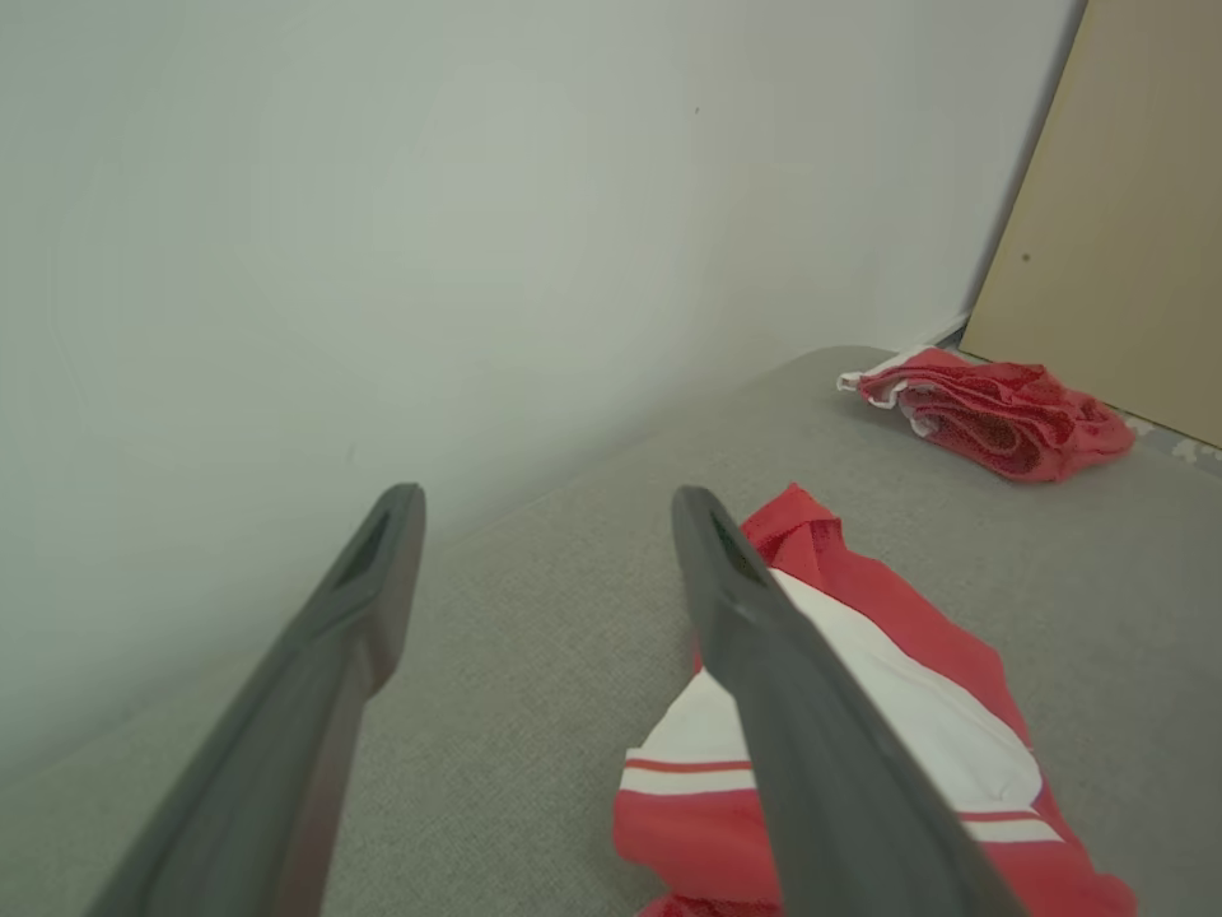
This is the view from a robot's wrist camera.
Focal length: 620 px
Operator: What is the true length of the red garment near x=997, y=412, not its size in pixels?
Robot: 15.5 centimeters
